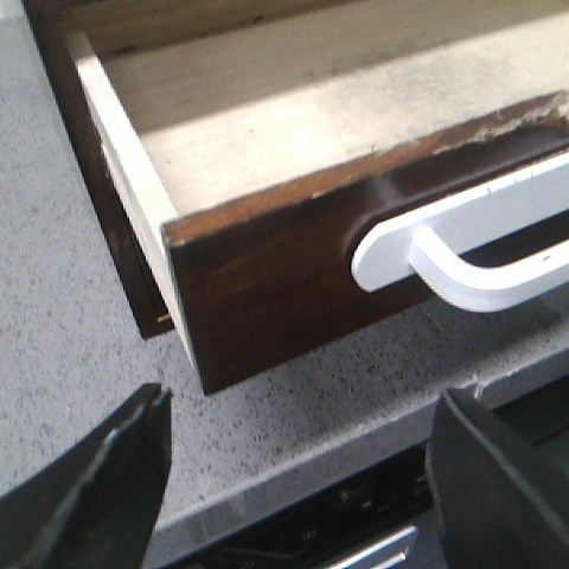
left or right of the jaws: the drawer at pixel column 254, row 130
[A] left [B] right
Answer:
A
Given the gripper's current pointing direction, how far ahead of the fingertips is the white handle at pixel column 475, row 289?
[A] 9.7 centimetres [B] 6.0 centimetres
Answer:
B
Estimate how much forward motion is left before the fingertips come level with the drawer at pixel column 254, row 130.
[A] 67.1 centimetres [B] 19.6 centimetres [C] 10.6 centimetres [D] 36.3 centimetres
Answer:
B
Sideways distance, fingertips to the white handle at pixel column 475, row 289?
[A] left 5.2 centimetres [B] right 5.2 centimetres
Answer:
B
